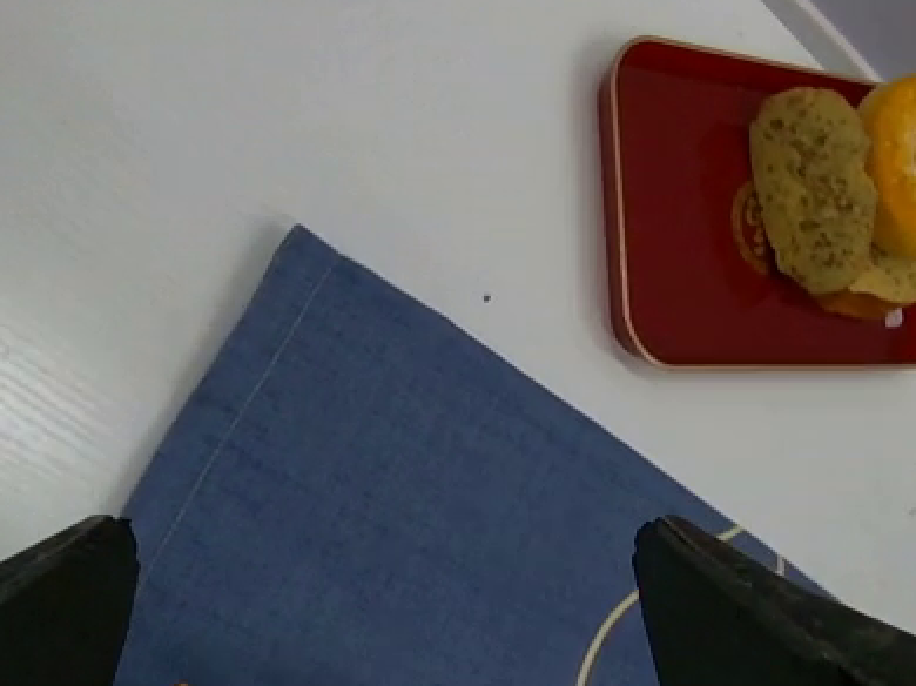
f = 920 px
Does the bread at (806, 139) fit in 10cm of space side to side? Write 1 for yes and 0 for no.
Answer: 1
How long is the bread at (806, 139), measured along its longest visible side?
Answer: about 10.4cm
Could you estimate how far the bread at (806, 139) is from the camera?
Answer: about 46.3cm
